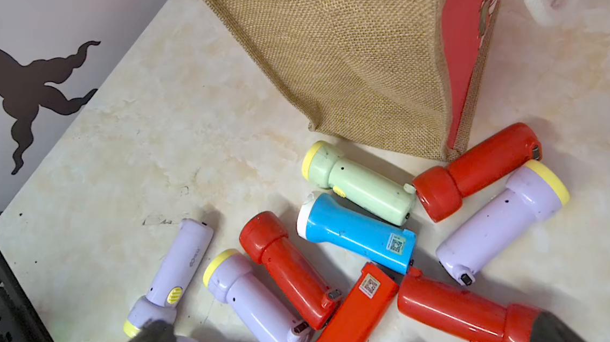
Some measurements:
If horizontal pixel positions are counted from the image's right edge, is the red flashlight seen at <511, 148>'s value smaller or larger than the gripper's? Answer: smaller
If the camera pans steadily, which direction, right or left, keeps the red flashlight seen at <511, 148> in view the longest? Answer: right
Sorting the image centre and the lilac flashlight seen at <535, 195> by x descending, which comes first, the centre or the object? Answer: the object
